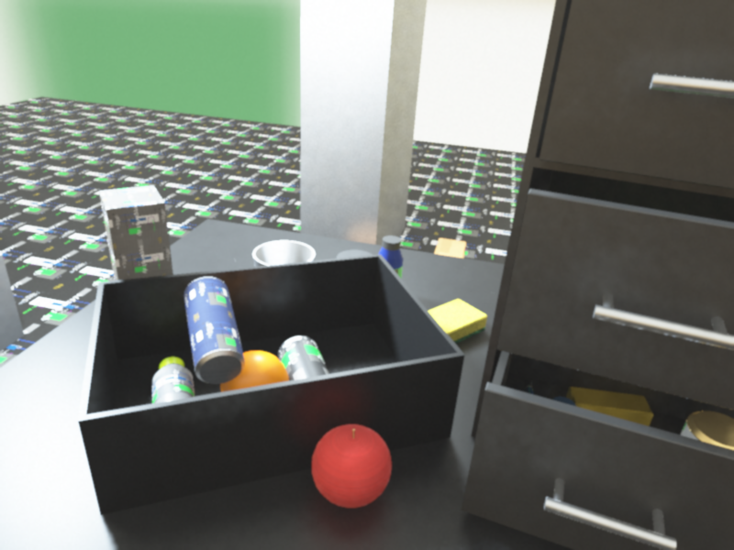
Q: Are the camera and the block located at [613, 404] separated by more than 50 cm? Write 1 for yes and 0 for no.
A: 1
Q: What's the range from the camera to the spot at pixel [245, 278]?
A: Approx. 75.4 cm
Q: How much distance separates the camera from the can located at [213, 331]?
A: Approx. 60.6 cm
Q: How far from the camera would you say the spot at pixel [706, 216] is?
A: Approx. 63.1 cm
Q: Depth of the sponge located at [460, 320] from the viewer?
A: Approx. 84.0 cm
Q: Less than 100 cm between the lens and the spot at pixel [346, 201]? Write 1 for yes and 0 for no.
A: 0
Q: Tell me how far into the scene the spot at pixel [407, 82] sits, measured from the camera.
A: Approx. 246.3 cm
